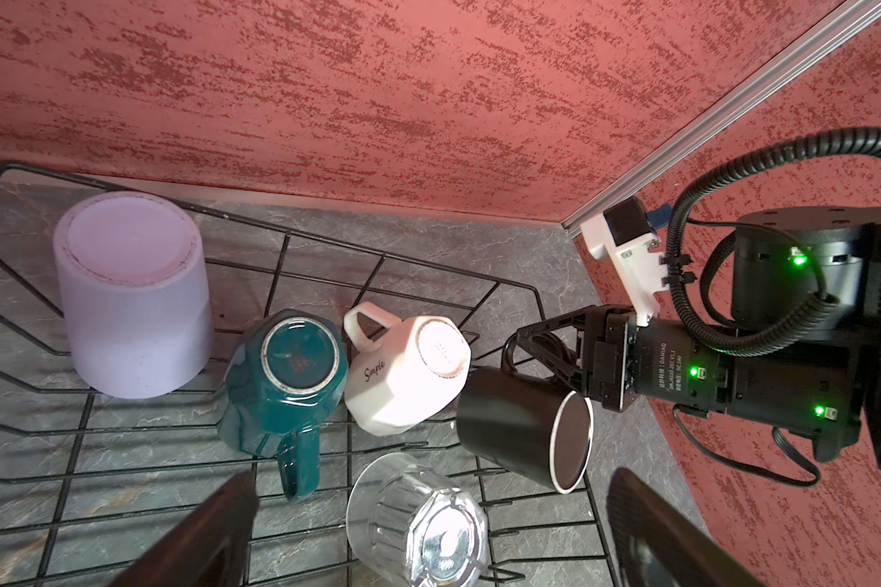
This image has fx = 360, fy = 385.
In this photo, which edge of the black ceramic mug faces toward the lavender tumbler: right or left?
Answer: left
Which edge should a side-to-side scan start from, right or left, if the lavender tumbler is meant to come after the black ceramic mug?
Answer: right
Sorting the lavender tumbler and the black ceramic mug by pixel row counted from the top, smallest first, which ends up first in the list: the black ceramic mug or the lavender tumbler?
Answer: the lavender tumbler
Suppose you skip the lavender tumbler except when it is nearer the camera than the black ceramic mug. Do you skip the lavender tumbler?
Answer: no
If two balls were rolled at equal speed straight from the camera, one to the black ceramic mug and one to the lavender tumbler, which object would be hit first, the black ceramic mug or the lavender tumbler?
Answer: the lavender tumbler
